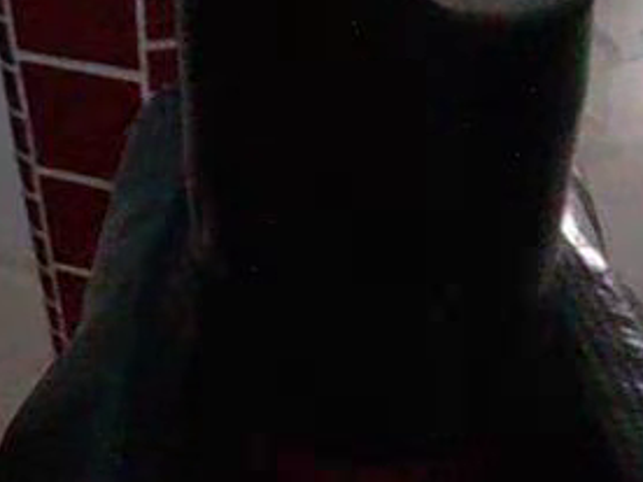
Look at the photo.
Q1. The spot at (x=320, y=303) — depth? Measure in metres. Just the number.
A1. 0.06

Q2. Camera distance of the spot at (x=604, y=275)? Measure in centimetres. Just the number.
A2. 7

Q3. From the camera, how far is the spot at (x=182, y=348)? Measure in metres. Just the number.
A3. 0.07

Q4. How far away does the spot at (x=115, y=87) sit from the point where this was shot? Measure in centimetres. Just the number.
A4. 31

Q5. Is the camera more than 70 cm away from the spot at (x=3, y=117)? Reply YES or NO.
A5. NO

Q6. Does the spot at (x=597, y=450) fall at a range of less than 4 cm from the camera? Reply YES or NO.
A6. NO

